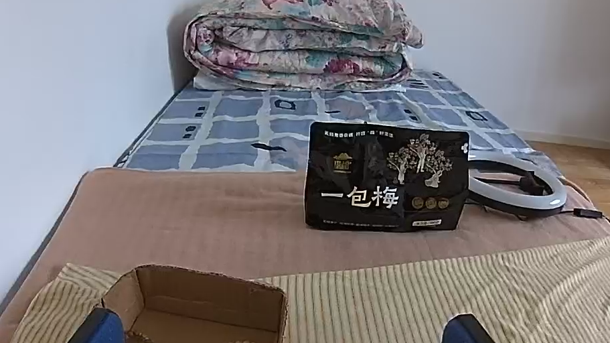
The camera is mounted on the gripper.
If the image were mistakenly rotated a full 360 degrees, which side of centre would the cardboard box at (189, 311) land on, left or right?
left
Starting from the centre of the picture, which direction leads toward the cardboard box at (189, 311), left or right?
left
